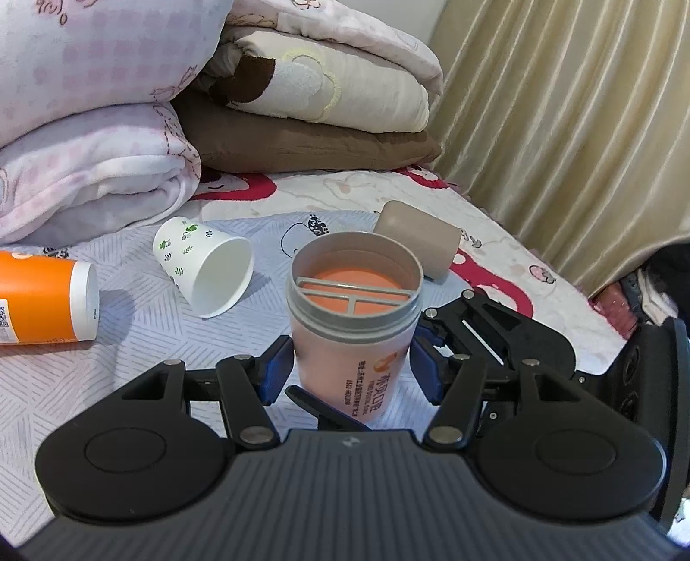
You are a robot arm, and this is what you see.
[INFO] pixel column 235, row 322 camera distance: 265 mm.
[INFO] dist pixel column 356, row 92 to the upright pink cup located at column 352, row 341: 546 mm.
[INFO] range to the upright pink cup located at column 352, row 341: 120 mm.
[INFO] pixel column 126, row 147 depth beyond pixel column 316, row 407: 113 mm.
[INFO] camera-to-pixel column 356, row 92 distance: 539 mm.
